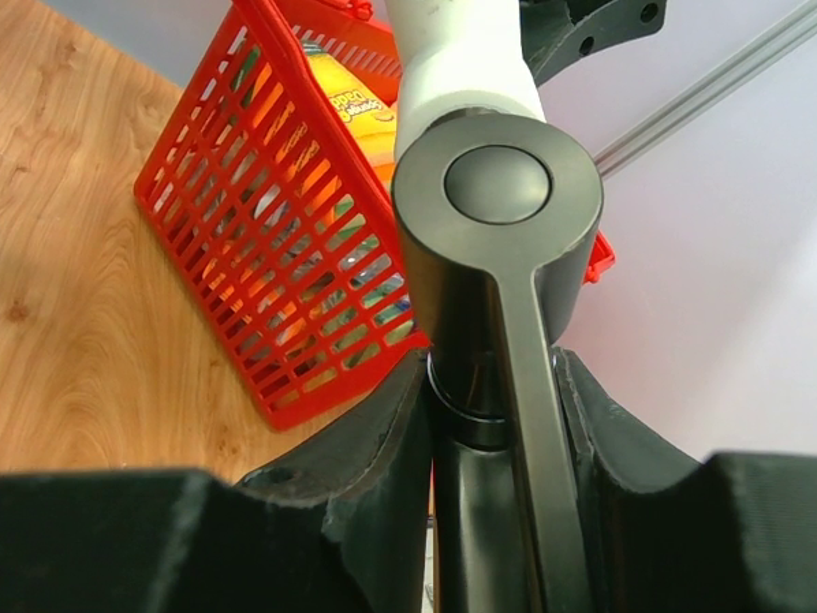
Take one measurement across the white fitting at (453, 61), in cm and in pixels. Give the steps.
Physical size: about 2.9 cm
Edges: (403, 66), (523, 56)
Size in the image = sqrt((523 - 403)^2 + (66 - 56)^2) = 120 px
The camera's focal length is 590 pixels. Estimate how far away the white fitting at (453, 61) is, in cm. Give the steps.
Depth = focal length * physical size / size in the image = 590 * 2.9 / 120 = 14.3 cm
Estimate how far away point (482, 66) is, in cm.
13.2
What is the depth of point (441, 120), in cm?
12.5
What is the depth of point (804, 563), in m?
0.031
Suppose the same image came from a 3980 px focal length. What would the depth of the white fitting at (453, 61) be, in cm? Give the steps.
Depth = focal length * physical size / size in the image = 3980 * 2.9 / 120 = 96.2 cm
